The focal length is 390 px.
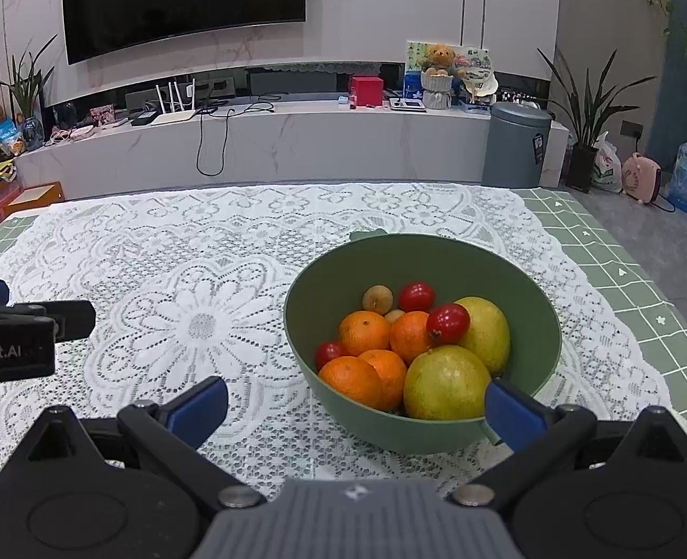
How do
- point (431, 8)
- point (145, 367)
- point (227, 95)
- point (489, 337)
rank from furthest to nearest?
point (227, 95) → point (431, 8) → point (145, 367) → point (489, 337)

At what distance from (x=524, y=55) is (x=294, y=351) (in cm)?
197.2

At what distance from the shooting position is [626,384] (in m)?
0.300

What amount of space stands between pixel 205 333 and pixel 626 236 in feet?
5.507

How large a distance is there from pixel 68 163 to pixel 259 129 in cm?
103.5

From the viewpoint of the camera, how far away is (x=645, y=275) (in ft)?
1.457

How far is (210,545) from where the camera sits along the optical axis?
1.67 inches

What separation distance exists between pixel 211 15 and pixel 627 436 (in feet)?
6.245

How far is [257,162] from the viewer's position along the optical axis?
5.450 ft

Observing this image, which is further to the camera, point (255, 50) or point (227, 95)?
point (227, 95)

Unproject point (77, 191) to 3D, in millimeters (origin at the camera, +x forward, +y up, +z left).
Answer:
(1688, 458, 1373)

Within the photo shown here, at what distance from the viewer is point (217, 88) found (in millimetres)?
1682

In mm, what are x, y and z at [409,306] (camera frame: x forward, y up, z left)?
(351, -24, -58)

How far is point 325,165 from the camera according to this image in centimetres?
167.7

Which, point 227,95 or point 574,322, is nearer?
point 574,322

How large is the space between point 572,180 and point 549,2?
924 mm

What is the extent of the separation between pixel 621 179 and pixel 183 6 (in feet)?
7.562

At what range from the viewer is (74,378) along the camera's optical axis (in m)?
0.315

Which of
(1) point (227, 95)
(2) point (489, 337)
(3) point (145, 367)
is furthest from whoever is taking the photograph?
(1) point (227, 95)

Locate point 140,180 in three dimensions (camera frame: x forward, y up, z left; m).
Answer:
(1.679, 0.468, 0.965)

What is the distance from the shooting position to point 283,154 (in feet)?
5.392

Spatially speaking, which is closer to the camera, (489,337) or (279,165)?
(489,337)

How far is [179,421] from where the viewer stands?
97mm
